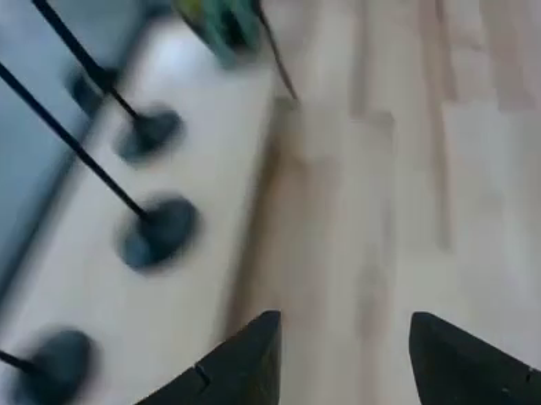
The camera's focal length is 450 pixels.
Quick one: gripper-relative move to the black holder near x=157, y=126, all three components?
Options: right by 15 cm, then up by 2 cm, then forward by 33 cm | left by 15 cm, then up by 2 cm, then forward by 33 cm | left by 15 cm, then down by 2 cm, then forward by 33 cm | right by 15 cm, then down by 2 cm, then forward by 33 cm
left by 15 cm, then up by 2 cm, then forward by 33 cm

